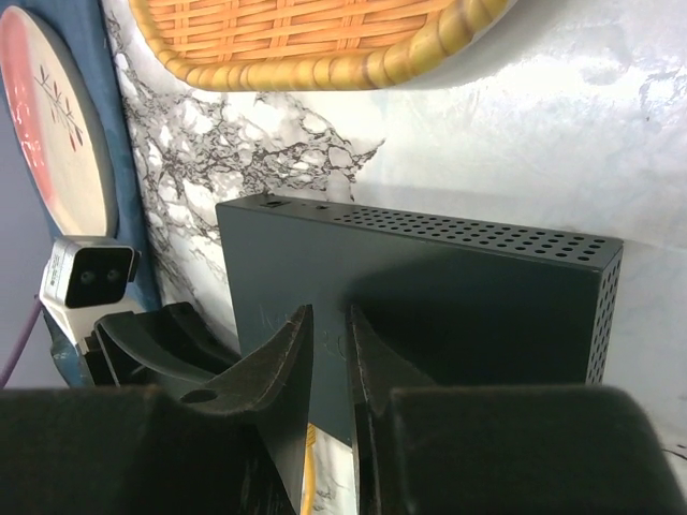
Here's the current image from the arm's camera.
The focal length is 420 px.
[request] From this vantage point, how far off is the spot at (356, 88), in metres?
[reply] 0.124m.
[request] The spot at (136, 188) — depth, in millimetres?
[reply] 304mm.
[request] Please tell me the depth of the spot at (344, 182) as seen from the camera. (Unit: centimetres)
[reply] 17.0cm.
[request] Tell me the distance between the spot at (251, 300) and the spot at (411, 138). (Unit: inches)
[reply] 4.1in.
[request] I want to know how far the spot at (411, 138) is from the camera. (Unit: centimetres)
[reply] 14.3cm.
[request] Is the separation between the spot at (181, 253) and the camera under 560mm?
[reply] Yes.
